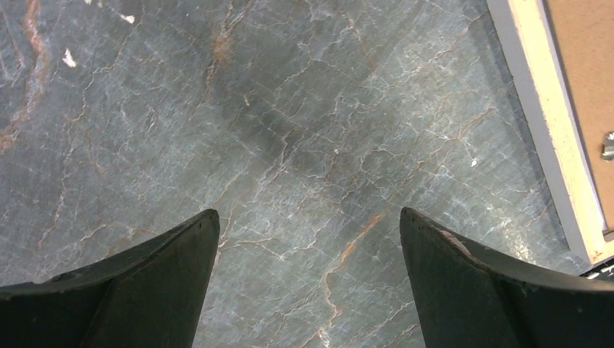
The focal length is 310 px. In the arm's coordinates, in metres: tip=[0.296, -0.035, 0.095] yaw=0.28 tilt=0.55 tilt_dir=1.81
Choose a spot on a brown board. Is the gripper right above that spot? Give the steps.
Brown board: at (581, 18)
Where the gripper would land: (306, 162)
Error right in the picture ≈ 0.175 m
Error up in the picture ≈ 0.095 m
Picture right, in the arm's axes = (cos(yaw), sin(yaw)) = (cos(0.28), sin(0.28)) = (0.961, 0.276)
Picture up, in the arm's axes = (-sin(yaw), cos(yaw)) = (-0.276, 0.961)
Move = error right × picture right + error up × picture up = 0.175 × (0.961, 0.276) + 0.095 × (-0.276, 0.961) = (0.142, 0.140) m
New position = tip + move = (0.296, -0.035) + (0.142, 0.140) = (0.438, 0.105) m
Distance to move = √(0.142² + 0.140²) = 0.199 m
Lined up (within 0.02 m)? 0.199 ≥ 0.02, so no
